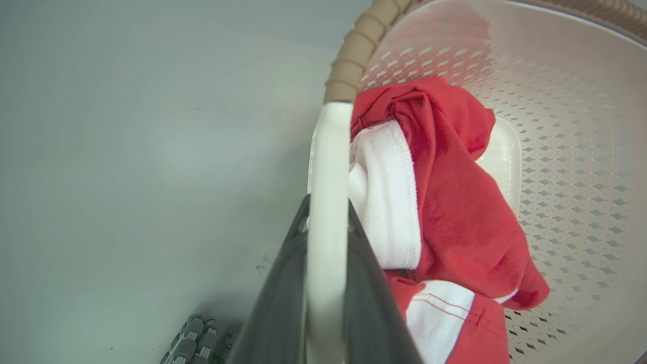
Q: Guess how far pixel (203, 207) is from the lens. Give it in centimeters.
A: 32.8 cm, roughly.
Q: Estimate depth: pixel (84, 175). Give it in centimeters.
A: 29.8 cm.
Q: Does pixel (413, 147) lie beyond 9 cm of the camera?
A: Yes.
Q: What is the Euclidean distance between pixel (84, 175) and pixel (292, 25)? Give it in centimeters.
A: About 32.4 cm apart.
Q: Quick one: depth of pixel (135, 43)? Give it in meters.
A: The camera is 0.294 m from pixel (135, 43).
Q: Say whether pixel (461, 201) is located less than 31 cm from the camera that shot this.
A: Yes.
